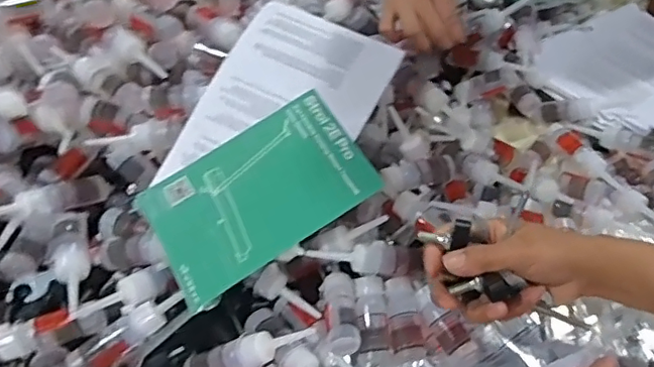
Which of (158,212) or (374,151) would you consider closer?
(158,212)

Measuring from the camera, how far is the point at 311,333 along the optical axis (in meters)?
0.462

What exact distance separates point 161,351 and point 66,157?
8.81 inches

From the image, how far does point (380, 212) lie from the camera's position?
0.502 metres

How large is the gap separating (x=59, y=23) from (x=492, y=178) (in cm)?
46.3

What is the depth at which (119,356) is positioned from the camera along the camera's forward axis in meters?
0.485

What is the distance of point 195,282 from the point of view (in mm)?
465

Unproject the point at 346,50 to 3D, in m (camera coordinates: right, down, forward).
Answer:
(0.022, -0.123, 0.529)

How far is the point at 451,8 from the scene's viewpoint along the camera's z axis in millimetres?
565

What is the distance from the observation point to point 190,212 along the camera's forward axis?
1.646ft

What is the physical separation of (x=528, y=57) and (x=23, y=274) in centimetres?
56.0

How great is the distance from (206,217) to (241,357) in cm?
11.9

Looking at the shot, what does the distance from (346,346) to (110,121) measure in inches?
11.93

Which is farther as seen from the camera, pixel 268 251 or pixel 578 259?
pixel 268 251

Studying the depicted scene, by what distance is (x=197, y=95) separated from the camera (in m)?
0.540

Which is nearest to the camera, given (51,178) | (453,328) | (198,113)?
(453,328)

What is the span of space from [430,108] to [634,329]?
0.288m

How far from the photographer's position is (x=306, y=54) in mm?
533

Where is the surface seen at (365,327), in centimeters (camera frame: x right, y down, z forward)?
(3.5, 11.9, 46.7)

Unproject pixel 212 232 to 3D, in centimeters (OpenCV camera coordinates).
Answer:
(-8.7, 4.0, 48.7)

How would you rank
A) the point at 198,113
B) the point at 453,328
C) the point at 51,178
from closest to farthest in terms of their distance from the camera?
the point at 453,328 < the point at 198,113 < the point at 51,178

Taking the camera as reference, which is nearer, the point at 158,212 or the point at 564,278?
the point at 564,278

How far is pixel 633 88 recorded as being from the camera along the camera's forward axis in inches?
24.46
